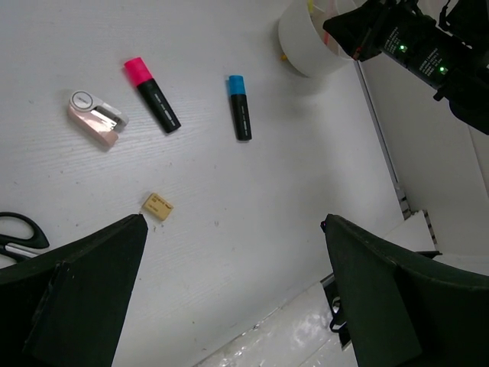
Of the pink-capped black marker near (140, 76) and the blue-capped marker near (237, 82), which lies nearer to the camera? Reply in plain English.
That would be the pink-capped black marker.
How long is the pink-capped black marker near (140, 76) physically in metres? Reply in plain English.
Maybe 0.105 m.
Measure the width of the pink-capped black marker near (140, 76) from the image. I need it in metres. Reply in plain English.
I'd say 0.025 m.
